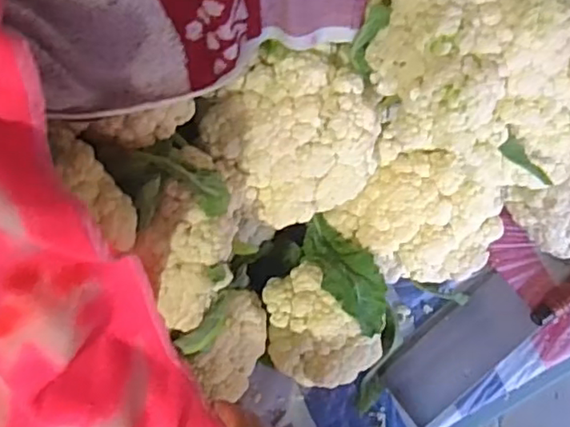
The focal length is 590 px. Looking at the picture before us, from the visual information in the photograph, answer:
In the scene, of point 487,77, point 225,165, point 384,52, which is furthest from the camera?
point 225,165

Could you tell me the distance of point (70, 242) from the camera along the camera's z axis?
367 millimetres

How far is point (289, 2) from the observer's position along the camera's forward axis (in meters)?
0.47

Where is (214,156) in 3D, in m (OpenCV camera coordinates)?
(-0.067, -0.058, 0.565)

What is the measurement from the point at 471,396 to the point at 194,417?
0.33 meters

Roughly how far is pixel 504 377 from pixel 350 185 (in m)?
0.30

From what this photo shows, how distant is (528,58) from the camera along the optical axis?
462 mm

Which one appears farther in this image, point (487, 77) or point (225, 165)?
point (225, 165)

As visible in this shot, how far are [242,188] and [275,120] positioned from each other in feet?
0.24

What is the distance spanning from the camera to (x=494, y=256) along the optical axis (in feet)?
2.36

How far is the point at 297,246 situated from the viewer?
2.277ft

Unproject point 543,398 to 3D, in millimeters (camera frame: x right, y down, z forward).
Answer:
(457, 318, 1086)

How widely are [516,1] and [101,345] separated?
1.436ft

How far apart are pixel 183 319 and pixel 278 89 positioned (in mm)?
225

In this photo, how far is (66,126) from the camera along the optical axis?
1.643 ft

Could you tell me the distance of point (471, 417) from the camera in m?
0.70

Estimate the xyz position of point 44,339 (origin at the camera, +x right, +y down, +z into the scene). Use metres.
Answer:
(-0.176, 0.089, 0.451)

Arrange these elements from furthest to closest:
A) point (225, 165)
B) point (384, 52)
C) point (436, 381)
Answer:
point (436, 381)
point (225, 165)
point (384, 52)

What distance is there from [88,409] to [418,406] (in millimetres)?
376

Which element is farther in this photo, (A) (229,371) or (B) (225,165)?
(A) (229,371)

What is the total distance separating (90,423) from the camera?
0.48m

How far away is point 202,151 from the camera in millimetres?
566

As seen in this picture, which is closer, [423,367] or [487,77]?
[487,77]
